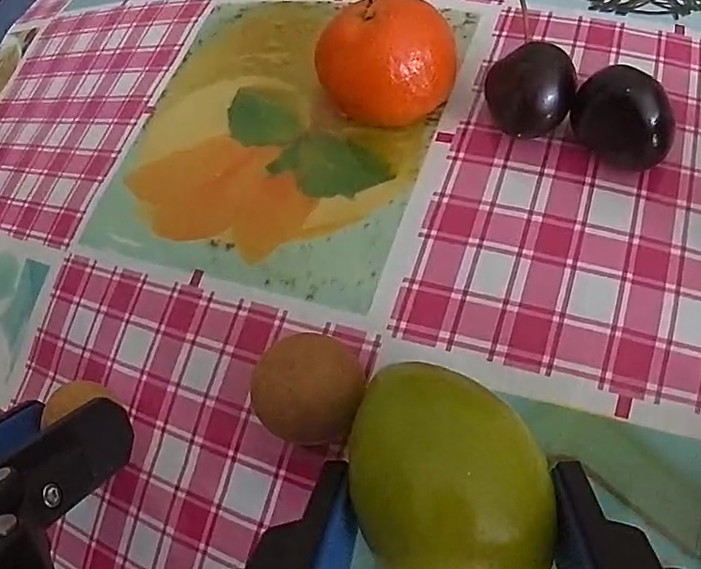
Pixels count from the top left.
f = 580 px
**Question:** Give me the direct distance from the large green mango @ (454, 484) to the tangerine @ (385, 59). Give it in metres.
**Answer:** Approximately 0.107 metres.

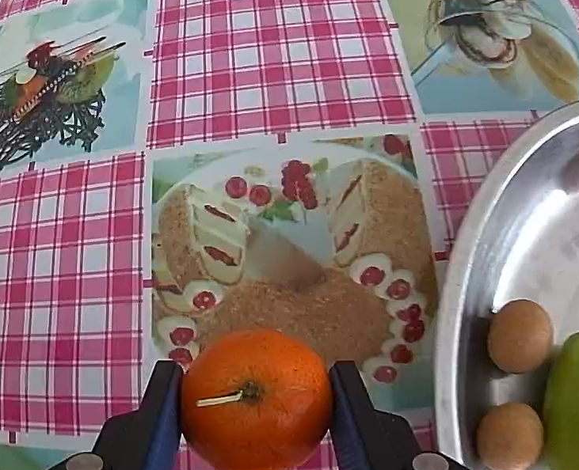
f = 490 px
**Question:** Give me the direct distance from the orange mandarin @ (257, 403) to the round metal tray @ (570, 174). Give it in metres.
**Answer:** Approximately 0.167 metres.

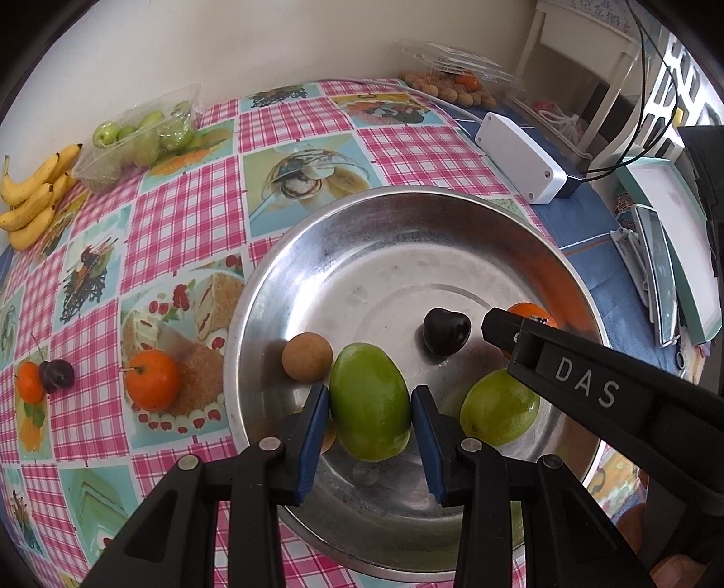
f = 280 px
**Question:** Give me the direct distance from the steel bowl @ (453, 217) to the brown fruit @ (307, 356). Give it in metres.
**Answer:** Approximately 0.135 metres.

